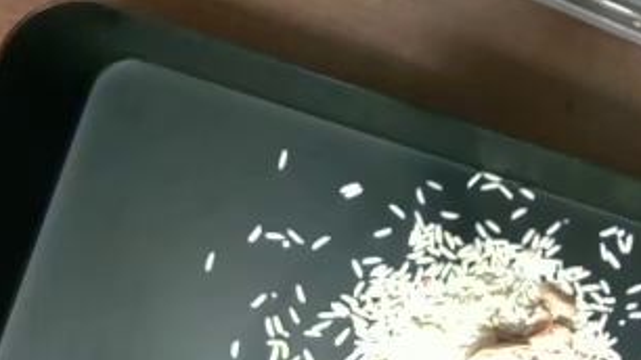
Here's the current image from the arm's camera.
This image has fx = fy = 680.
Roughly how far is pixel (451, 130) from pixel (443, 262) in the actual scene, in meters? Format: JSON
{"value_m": 0.05}
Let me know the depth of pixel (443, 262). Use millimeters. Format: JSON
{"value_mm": 238}
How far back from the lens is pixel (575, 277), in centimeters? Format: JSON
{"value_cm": 23}
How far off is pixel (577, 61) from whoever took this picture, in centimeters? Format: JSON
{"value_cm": 24}
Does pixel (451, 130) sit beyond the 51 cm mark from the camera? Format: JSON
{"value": false}
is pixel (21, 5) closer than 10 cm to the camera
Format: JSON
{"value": false}
